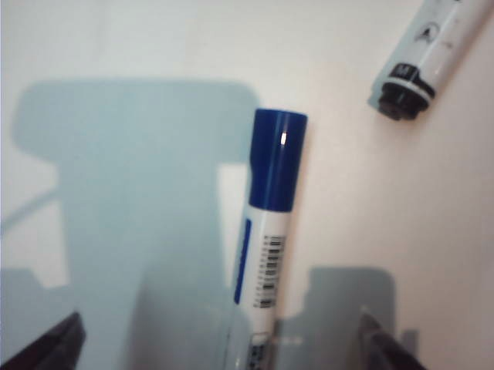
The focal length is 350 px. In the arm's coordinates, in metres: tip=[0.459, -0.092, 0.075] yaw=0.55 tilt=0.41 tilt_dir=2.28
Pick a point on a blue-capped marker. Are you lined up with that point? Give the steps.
Blue-capped marker: at (279, 134)
Where the gripper would land: (230, 293)
Offset right in the picture ≈ 0.014 m
Offset up in the picture ≈ 0.052 m
Picture right, in the arm's axes = (cos(yaw), sin(yaw)) = (cos(0.55), sin(0.55)) = (0.853, 0.523)
Picture up, in the arm's axes = (-sin(yaw), cos(yaw)) = (-0.523, 0.853)
Move = offset right * picture right + offset up * picture up = 0.014 * (0.853, 0.523) + 0.052 * (-0.523, 0.853) = (-0.015, 0.052) m
Target = tip + move = (0.459, -0.092) + (-0.015, 0.052) = (0.444, -0.040) m
Distance to move = sqrt((-0.015)^2 + 0.052^2) = 0.054 m
Lined up (within 0.02 m)? 0.054 >= 0.02, so no
